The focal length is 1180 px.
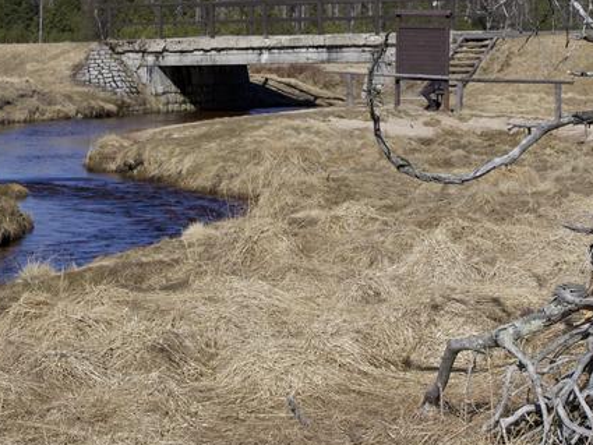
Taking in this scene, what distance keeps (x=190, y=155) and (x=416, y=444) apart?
17213 millimetres

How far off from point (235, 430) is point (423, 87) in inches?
860

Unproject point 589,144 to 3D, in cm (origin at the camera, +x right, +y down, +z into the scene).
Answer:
(534, -142, 2135)

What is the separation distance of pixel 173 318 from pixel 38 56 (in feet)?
137

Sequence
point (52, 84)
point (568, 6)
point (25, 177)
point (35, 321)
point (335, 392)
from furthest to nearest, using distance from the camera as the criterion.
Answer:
point (52, 84) → point (25, 177) → point (35, 321) → point (335, 392) → point (568, 6)

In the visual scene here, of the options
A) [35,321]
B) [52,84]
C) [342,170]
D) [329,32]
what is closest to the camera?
[35,321]

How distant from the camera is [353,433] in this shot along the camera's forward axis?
7.20 metres

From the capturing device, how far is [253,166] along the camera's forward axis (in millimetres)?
21656

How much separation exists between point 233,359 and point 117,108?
1306 inches

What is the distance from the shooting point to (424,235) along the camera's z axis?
42.5 feet

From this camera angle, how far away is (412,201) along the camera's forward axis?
1611 cm

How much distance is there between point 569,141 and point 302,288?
40.4ft

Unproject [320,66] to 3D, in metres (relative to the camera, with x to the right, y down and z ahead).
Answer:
(0.95, -6.26, 46.91)

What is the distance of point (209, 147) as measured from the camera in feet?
77.9

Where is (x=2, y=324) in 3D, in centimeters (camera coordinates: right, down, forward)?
(-234, 80, 950)

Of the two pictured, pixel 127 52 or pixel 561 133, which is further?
pixel 127 52

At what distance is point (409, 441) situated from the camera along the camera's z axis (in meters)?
6.93

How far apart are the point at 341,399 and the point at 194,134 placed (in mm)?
17917

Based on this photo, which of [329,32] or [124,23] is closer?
[329,32]

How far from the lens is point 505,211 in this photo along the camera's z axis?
48.7 ft

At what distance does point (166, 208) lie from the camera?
19748 millimetres

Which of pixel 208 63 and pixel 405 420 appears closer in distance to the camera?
pixel 405 420

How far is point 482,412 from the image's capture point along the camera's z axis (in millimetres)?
7044
